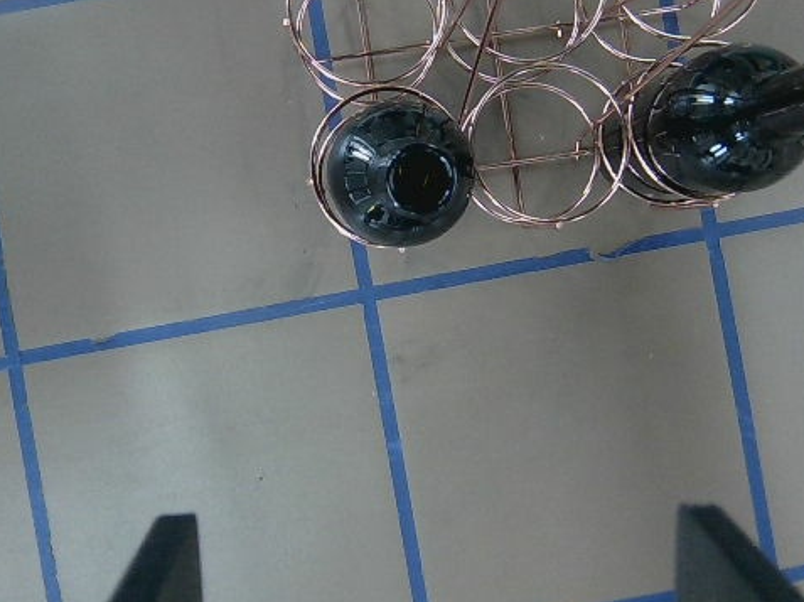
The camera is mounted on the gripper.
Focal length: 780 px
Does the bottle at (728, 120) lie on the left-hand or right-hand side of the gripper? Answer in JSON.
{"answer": "right"}
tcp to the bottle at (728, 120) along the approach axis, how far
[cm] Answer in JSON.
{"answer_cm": 20.8}
